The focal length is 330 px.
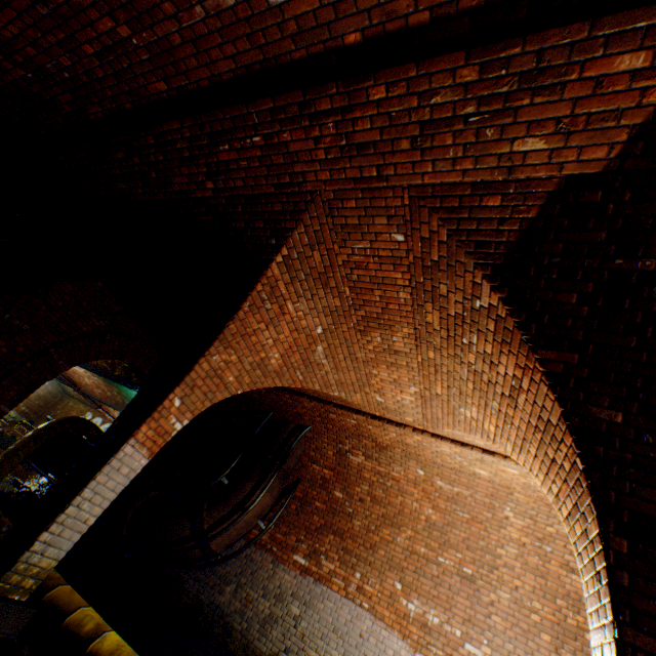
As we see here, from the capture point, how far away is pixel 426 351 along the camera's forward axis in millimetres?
4195

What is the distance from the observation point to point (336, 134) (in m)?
2.77

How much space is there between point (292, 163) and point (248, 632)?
26.8 feet

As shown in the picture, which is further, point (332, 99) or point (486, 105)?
point (332, 99)

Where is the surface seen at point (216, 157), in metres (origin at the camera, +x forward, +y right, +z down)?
(3.52, -1.19, -1.83)

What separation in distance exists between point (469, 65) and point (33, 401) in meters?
36.9

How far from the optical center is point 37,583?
10.9 ft

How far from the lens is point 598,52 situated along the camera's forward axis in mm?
1811

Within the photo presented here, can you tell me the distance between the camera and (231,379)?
4.84 m

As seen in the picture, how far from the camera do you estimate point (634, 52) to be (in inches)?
69.0

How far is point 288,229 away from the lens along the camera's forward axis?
3.75 meters

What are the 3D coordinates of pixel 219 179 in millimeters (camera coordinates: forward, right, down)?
(3723, -1227, -1681)

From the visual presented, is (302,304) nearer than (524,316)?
No

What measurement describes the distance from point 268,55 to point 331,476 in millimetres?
7423

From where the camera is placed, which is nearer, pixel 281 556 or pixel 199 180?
pixel 199 180

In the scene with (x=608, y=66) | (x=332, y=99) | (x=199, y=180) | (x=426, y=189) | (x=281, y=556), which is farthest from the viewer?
(x=281, y=556)

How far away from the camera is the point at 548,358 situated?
2.64m

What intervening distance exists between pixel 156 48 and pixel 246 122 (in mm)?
971

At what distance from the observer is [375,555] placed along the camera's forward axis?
6617 millimetres

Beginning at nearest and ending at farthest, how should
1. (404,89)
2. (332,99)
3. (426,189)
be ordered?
1. (404,89)
2. (332,99)
3. (426,189)

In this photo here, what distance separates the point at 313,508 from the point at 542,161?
765cm

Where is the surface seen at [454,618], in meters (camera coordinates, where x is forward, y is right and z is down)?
(5.71, 2.21, 5.06)

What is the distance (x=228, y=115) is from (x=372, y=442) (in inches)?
237
